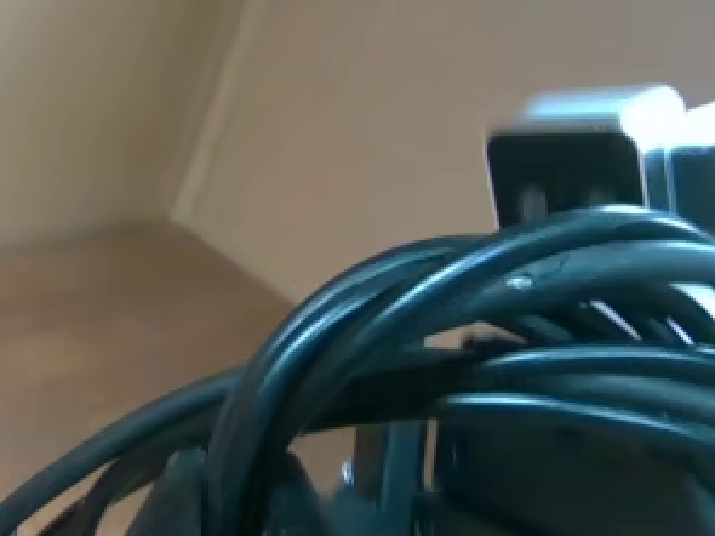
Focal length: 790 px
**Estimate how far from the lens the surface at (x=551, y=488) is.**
213 millimeters.

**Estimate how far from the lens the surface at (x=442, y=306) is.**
95 millimeters.

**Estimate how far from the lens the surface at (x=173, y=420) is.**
103 millimeters.

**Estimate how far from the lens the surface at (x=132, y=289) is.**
853 millimeters.

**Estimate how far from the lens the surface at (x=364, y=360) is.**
93 millimeters.

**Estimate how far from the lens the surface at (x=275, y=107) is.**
945 millimeters.

